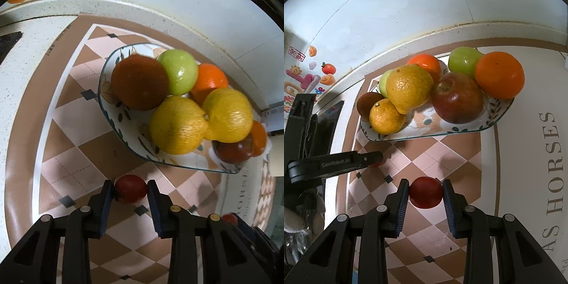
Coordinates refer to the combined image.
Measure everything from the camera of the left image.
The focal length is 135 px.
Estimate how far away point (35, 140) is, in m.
0.118
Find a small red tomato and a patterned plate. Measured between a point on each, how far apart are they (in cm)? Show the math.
Small red tomato: pixel (131, 189), depth ≈ 11.1 cm
Patterned plate: pixel (119, 122), depth ≈ 12.3 cm
Offset in the image plane ≈ 6.0 cm
Depth offset = 12.3 − 11.1 = 1.2 cm
Distance = √(offset in the image plane² + depth offset²) = √(6.0² + 1.2²) = 6.1 cm
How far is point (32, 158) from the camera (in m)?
0.116
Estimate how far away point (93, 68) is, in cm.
14.2
